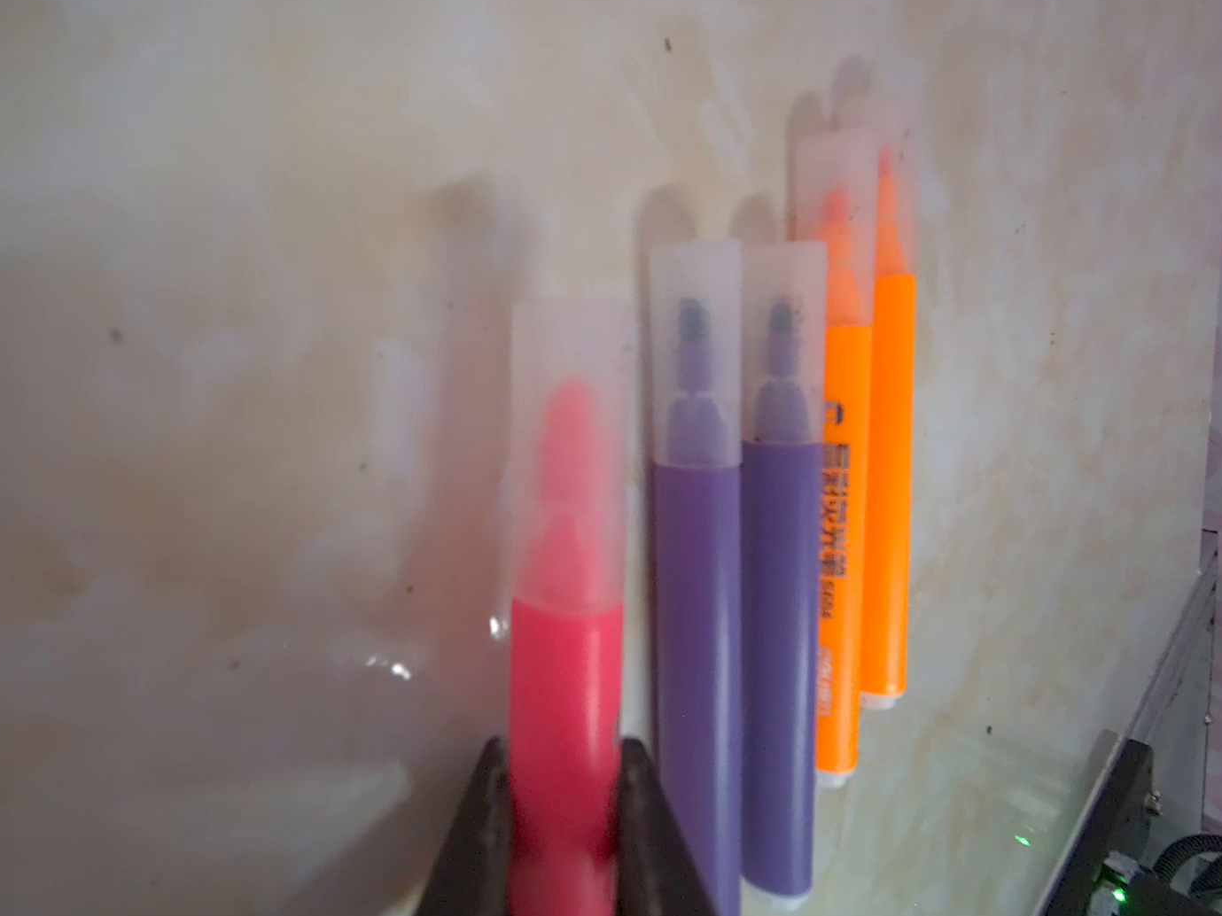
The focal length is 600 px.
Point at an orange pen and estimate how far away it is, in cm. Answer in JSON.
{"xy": [832, 158], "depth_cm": 12.6}
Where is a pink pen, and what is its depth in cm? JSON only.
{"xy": [566, 630], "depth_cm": 7.3}
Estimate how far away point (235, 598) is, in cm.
7.3
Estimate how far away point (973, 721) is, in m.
0.21
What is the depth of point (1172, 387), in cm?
33.2
